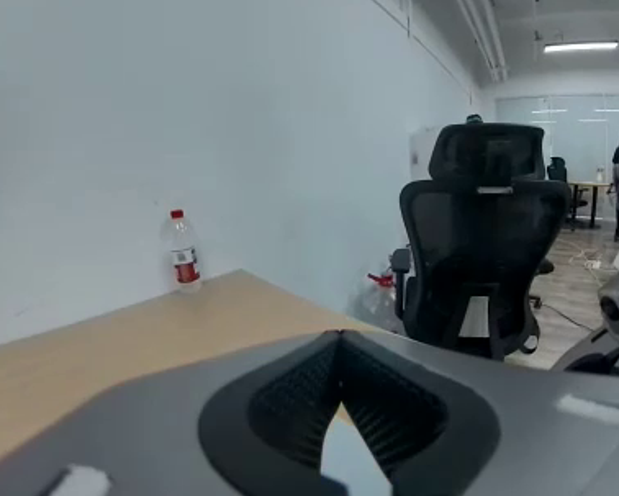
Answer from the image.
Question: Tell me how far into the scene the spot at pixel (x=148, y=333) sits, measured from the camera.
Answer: Around 19.5 in.

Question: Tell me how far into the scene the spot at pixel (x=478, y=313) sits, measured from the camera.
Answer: Around 29.2 in.

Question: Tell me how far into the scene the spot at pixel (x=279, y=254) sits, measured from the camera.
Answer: Around 36.5 in.

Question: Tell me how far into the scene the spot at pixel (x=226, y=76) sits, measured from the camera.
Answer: Around 25.5 in.

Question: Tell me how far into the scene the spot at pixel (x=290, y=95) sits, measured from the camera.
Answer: Around 32.5 in.

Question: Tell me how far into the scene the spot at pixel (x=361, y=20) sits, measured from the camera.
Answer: Around 39.5 in.

